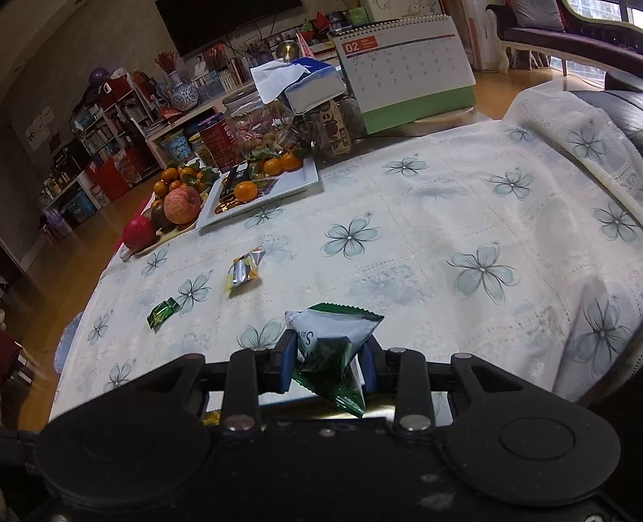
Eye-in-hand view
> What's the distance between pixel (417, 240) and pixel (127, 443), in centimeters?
34.2
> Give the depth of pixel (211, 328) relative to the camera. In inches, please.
13.9
